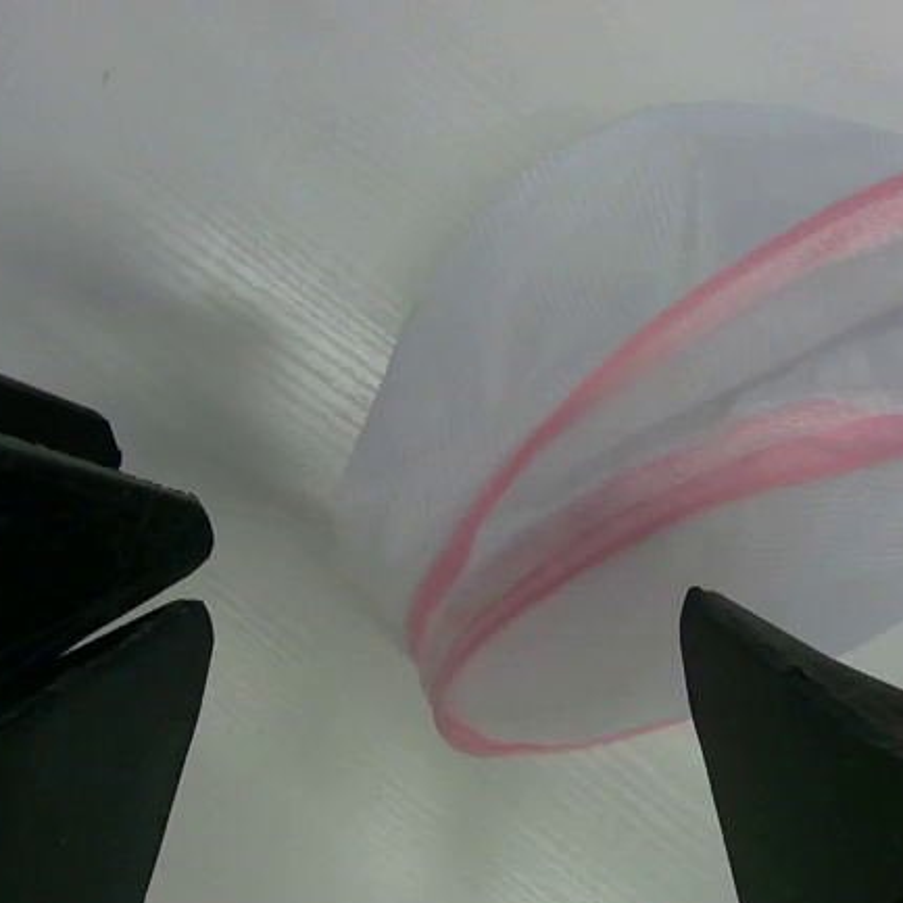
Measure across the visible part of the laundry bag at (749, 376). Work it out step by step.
True span ≈ 18.7 cm
Endpoints: (646, 113), (855, 644)
Apparent span = sqrt((855 - 646)^2 + (644 - 113)^2) = 571 px
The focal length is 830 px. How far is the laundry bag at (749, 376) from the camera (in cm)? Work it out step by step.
Depth = focal length * true span / apparent span = 830 * 18.7 / 571 = 27.2 cm
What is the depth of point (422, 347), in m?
0.267
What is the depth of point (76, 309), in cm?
26.6
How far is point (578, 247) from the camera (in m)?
0.266
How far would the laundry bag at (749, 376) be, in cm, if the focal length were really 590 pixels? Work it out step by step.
Depth = focal length * true span / apparent span = 590 * 18.7 / 571 = 19.3 cm
